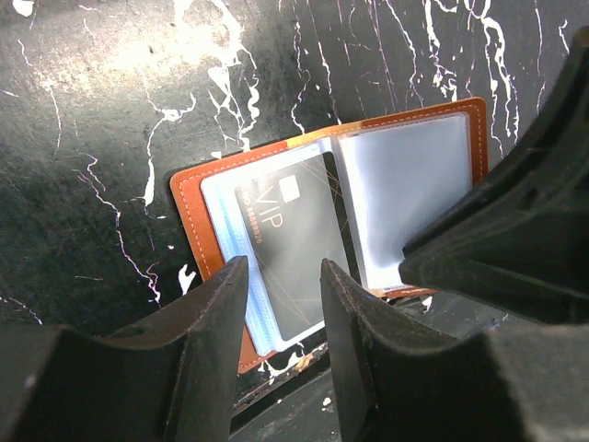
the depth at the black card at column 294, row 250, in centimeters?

roughly 17.6 centimeters

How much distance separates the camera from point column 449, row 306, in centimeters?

roughly 26.8 centimeters

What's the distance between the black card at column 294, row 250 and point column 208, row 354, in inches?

roughly 4.0 inches

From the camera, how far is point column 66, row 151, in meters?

roughly 0.136 meters

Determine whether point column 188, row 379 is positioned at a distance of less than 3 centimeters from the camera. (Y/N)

N

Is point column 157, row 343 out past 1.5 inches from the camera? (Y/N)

Y

